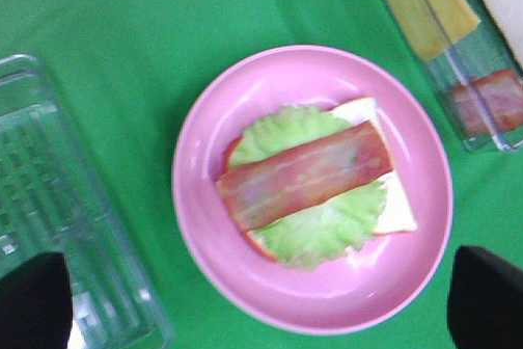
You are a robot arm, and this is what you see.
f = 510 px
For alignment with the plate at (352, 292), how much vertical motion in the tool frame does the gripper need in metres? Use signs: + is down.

+0.159

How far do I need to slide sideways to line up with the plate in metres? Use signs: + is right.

+0.071

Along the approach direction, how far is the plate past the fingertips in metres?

0.214

